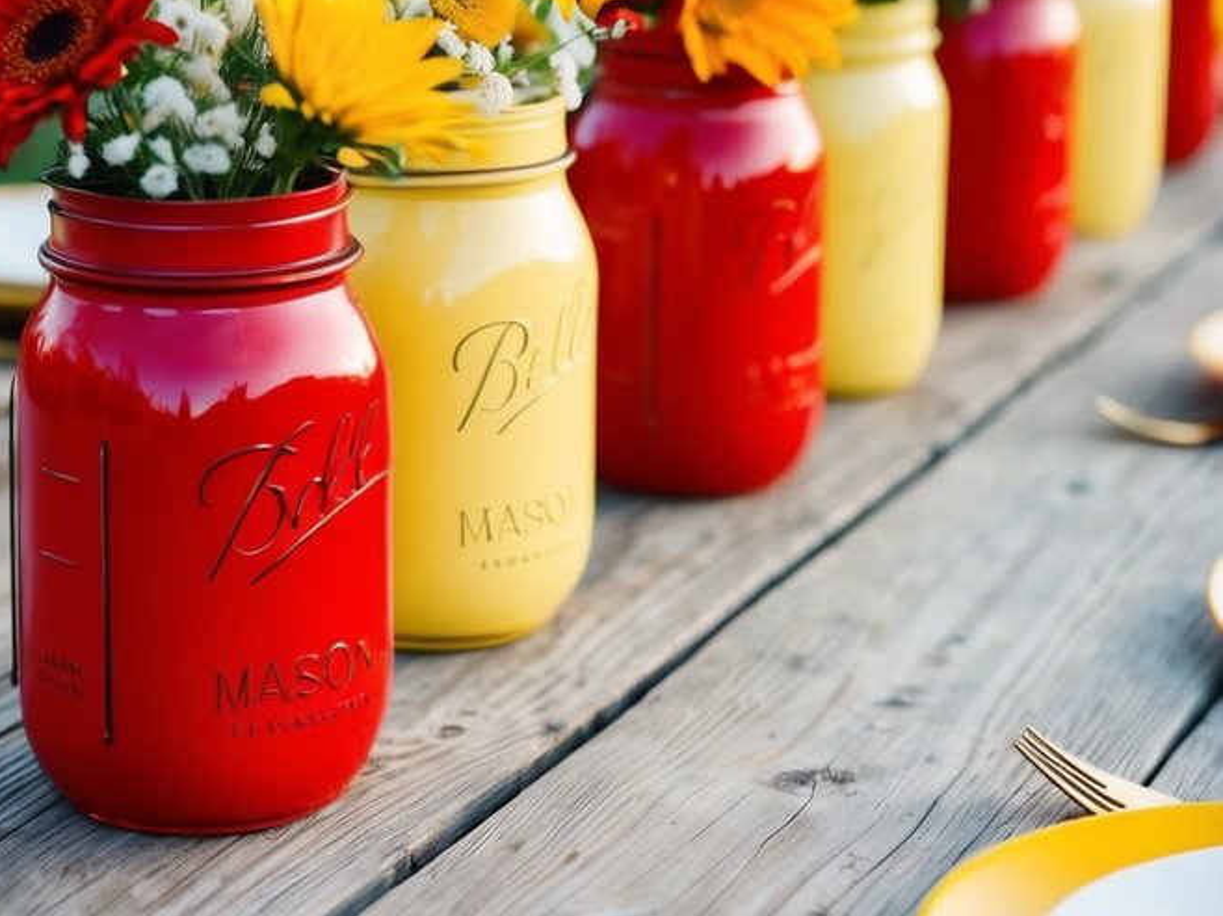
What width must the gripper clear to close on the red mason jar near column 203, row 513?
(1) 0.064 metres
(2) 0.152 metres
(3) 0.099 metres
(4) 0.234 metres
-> 3
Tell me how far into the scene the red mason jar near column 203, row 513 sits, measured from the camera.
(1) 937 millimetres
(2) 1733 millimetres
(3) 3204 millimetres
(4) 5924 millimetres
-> 1
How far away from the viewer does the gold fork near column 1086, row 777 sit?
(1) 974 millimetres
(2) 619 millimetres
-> 1
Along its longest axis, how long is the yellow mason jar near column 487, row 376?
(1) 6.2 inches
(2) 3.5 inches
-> 1
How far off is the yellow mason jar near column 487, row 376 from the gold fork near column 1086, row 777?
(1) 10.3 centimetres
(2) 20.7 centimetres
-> 2
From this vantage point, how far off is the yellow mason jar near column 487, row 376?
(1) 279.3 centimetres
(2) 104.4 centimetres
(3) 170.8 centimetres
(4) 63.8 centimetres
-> 2
